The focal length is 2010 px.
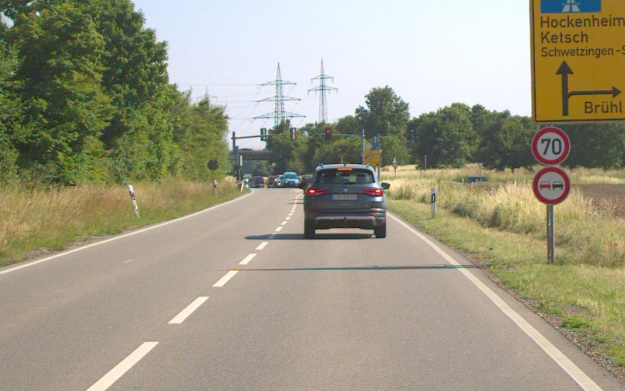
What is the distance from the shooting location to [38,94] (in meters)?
64.8

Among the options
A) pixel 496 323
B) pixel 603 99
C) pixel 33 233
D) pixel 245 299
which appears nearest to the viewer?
pixel 496 323

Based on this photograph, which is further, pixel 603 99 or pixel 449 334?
pixel 603 99

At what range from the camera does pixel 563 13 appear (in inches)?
1206

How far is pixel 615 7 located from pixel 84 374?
17.7 metres

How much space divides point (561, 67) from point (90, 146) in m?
35.6

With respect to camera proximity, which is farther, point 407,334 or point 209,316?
point 209,316

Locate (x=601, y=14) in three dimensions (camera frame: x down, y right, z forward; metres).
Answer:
(-2.73, 4.40, 30.53)

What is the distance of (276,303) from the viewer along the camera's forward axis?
2180 cm

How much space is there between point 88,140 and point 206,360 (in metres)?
52.6

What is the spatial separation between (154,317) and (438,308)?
3.03m

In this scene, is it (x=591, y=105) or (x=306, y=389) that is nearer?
(x=306, y=389)

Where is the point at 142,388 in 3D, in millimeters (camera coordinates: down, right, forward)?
(1290, -1142, 13596)

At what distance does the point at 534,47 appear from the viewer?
30448mm

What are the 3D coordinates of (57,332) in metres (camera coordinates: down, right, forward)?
(1.22, -2.28, 18.13)

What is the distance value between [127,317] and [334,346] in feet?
11.8

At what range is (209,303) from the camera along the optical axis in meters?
21.6

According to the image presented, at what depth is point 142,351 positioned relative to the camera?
16151mm

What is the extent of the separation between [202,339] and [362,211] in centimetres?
2456

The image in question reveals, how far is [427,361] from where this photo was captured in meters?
15.4

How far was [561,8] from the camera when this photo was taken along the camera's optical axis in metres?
30.6

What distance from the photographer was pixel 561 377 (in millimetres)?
14248

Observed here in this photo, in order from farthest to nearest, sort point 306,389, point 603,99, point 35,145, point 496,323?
point 35,145
point 603,99
point 496,323
point 306,389
